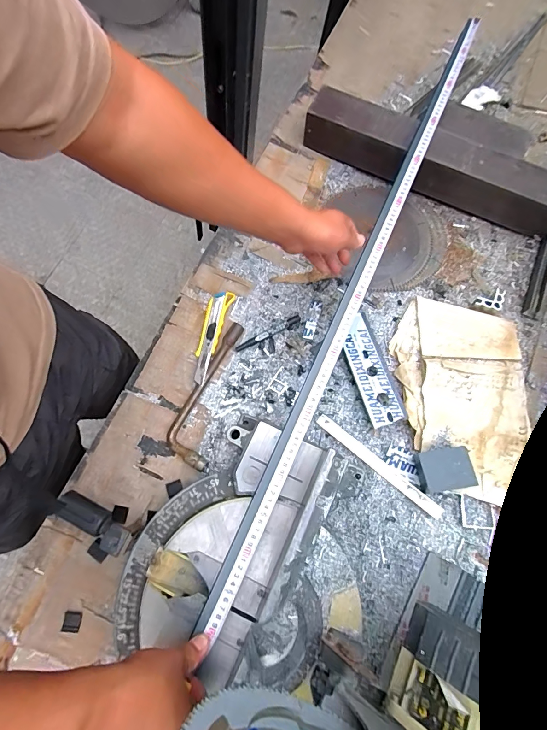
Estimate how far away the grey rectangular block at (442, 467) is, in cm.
55.1
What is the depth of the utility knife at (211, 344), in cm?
64.9
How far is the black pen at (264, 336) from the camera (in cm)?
65.3
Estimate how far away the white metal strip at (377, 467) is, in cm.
59.0
